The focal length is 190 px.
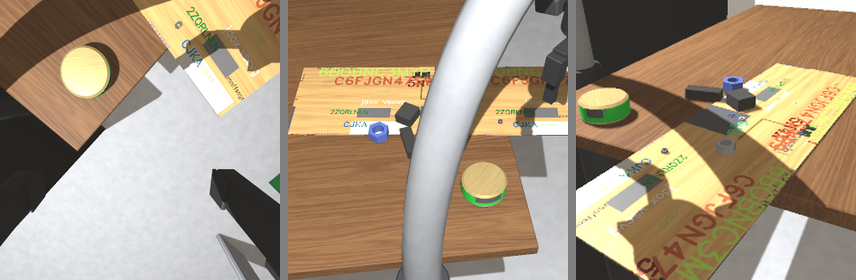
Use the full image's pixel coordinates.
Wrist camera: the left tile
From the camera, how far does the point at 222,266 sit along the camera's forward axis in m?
1.56

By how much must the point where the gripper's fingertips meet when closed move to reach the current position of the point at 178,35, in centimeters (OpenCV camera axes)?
(7.4, -20.5, 22.4)

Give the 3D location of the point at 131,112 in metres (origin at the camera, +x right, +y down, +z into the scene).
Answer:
(-0.062, -0.179, 1.261)

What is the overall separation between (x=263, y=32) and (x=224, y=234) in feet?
5.00

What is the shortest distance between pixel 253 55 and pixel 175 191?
46.34 inches

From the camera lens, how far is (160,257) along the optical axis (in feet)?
5.03

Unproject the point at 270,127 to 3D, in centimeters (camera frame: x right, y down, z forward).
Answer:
(85.5, -8.3, 129.4)

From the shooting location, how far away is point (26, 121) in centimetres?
62.5

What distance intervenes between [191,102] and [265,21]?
92.6 cm

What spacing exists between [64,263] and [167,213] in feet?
3.08

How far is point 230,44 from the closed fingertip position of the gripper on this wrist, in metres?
0.34

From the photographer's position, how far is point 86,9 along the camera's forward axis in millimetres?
326

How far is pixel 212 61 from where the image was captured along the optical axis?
34.6 centimetres

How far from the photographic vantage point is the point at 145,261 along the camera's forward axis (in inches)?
60.76

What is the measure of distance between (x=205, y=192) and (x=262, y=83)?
1.18 meters

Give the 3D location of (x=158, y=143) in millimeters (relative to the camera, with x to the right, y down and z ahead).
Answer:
(122, 21, 1311)

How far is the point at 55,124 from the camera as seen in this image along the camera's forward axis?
1.221 ft

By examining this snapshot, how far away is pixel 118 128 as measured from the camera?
1284 mm

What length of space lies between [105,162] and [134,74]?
1.05m

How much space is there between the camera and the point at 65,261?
5.052 feet
